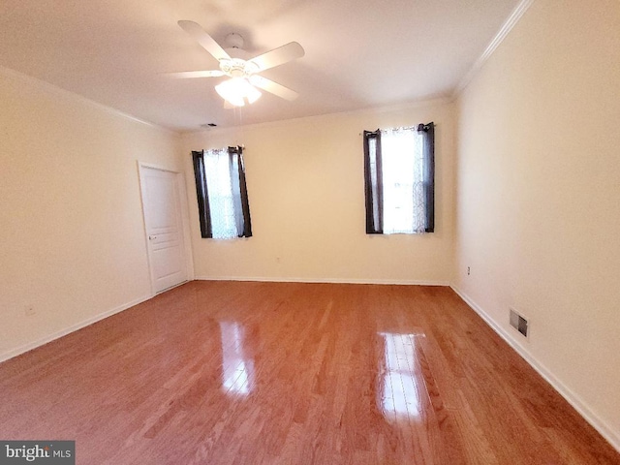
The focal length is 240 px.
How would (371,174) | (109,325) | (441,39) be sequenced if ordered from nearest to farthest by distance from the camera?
(441,39) < (109,325) < (371,174)

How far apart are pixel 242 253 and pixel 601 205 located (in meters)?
4.17

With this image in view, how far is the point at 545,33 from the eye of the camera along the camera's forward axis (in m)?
1.56

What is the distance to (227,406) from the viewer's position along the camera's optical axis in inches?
59.5

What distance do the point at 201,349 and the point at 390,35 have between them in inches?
125

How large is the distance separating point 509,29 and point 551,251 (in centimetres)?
179

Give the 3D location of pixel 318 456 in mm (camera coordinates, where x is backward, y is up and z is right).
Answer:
(-1171, -1082, 40)

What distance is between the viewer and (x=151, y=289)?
3740 millimetres

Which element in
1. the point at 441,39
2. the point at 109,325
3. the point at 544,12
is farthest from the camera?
the point at 109,325

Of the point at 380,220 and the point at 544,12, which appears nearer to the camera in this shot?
the point at 544,12

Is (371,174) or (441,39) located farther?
(371,174)

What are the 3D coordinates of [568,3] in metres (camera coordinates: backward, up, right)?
(-1.38, 1.30, 1.47)

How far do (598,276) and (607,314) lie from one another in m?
0.19

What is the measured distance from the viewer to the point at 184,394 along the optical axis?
163 cm

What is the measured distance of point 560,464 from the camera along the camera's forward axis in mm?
1086

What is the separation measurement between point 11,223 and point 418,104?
481 centimetres

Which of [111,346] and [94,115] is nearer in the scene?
[111,346]

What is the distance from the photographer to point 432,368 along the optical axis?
179cm

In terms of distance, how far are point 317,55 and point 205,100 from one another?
5.24 feet

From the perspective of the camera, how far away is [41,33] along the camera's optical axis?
185cm

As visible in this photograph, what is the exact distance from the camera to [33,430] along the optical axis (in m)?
1.40

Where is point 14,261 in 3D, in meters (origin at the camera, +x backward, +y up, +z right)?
(-2.27, -0.27, -2.77)

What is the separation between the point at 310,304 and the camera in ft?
10.2
